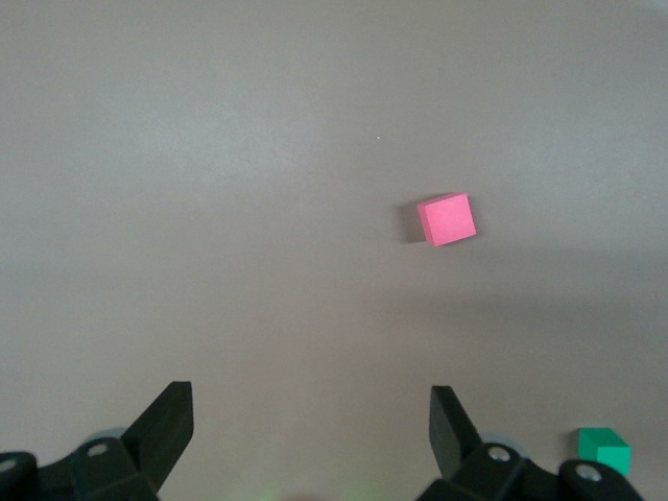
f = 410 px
In this image, the depth of the point at (40,461) is roughly 70.0 centimetres.
The image puts the point at (464,39) at a depth of 56.7 centimetres.
The scene depth at the point at (195,19) is 57.3 centimetres.
